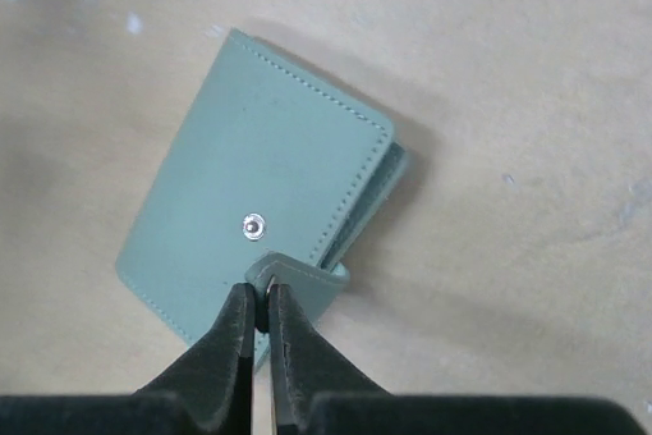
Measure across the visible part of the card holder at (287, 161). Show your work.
Real size ≈ 7.5 cm
Opposite edges: (163, 162), (343, 255)
Apparent size = √((343 - 163)² + (255 - 162)²) = 203 px
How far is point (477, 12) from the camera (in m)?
0.169
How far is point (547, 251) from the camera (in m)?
0.170
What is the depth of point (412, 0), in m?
0.176
